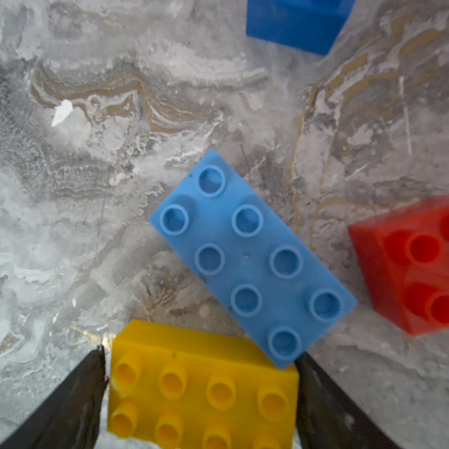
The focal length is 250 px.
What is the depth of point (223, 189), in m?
0.079
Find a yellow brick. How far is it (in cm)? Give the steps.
Position in the image: (201, 393)
Endpoints: (111, 377), (295, 409)
Size in pixels = √((295 - 111)² + (409 - 377)²) = 187 px
Physical size ≈ 6.0 cm
Distance from the camera = focal length · physical size / size in pixels = 250 · 6.0 / 187 = 8.0 cm
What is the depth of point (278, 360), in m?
0.079
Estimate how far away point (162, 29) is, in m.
0.104
